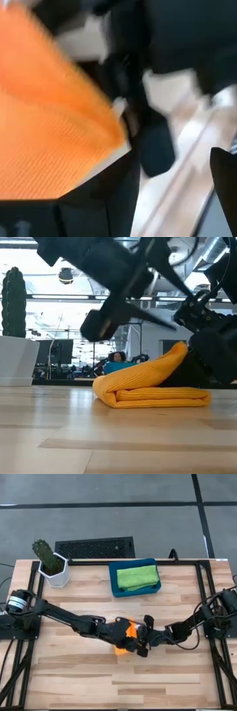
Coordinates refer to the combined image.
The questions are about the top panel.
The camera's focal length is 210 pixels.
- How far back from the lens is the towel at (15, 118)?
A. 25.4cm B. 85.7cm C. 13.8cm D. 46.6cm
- C. 13.8cm
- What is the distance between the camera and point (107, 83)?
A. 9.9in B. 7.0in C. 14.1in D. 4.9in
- D. 4.9in
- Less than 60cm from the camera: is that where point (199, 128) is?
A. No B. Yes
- B. Yes
